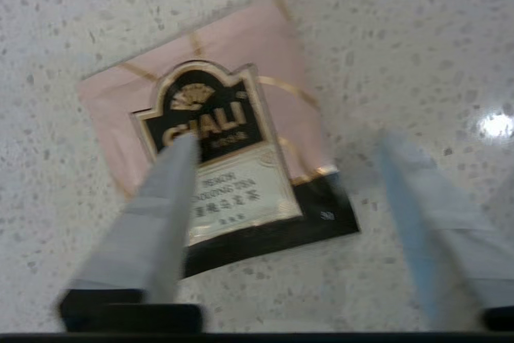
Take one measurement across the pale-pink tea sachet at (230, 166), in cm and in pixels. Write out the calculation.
True size ≈ 8.7 cm
Edge pixels: (176, 37), (266, 253)
Apparent size = sqrt((266 - 176)^2 + (253 - 37)^2) = 234 px
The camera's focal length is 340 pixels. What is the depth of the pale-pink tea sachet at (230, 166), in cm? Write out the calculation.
Distance = focal length * true size / apparent size = 340 * 8.7 / 234 = 12.6 cm
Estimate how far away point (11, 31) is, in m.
0.14
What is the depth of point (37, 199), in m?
0.14
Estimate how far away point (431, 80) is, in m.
0.12
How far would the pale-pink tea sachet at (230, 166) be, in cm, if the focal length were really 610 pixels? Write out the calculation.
Distance = focal length * true size / apparent size = 610 * 8.7 / 234 = 22.7 cm
